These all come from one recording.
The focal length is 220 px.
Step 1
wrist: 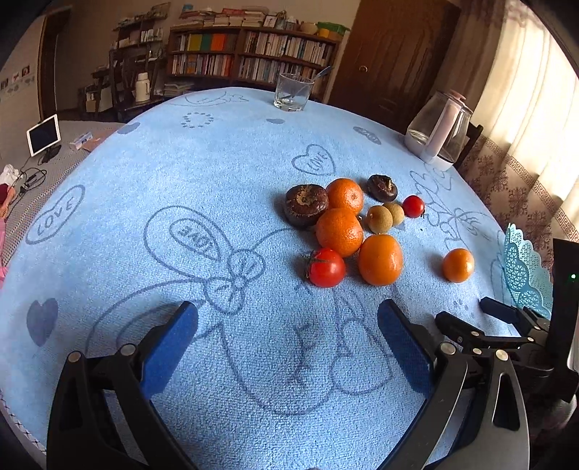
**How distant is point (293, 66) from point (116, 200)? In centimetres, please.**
Approximately 192.4 cm.

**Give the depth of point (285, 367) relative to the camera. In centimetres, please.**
Approximately 11.0 cm.

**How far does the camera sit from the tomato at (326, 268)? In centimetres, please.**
Approximately 14.6 cm.

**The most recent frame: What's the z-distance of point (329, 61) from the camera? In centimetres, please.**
Approximately 135.6 cm.

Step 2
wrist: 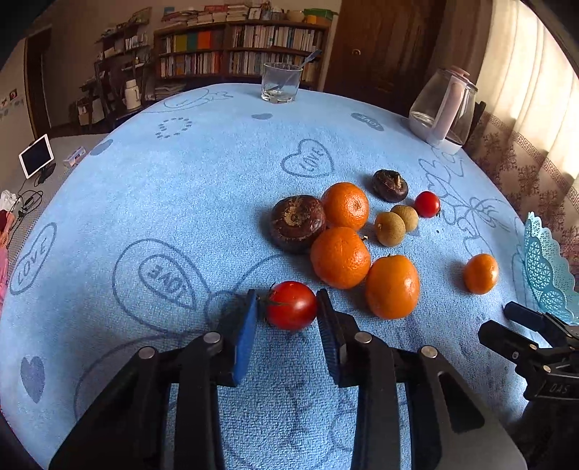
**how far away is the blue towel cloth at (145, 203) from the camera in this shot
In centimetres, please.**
Approximately 16.0 cm.

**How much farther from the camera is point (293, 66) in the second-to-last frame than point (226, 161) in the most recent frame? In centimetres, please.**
124.3 cm.

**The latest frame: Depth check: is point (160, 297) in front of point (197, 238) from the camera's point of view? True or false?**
True.

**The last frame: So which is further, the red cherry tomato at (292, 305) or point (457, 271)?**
Point (457, 271).

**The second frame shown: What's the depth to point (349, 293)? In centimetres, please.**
Approximately 14.1 cm.

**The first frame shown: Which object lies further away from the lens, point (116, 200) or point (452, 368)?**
Point (116, 200).

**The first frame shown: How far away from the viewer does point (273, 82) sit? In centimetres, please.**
Approximately 158.6 cm.

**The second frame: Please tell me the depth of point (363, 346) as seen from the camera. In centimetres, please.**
Approximately 6.9 cm.

